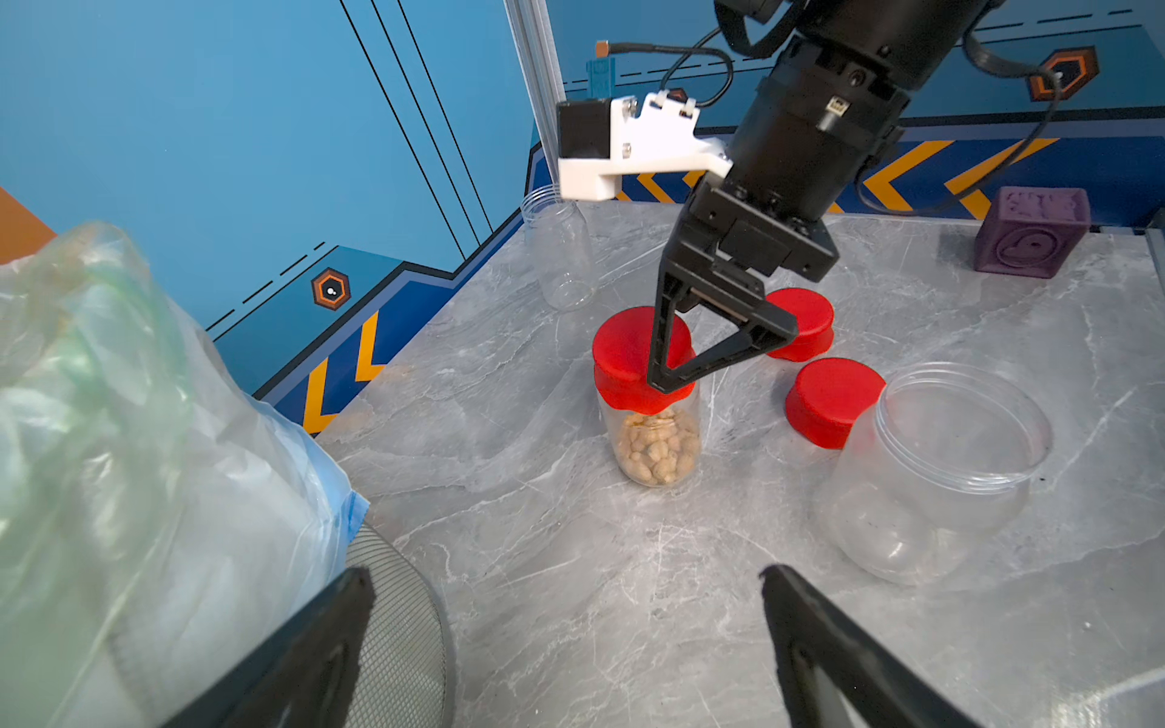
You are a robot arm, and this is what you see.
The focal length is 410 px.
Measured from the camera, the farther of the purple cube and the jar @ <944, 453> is the purple cube.
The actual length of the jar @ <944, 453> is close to 14.0 centimeters.
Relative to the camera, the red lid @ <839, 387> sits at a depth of 32.6 centimeters.
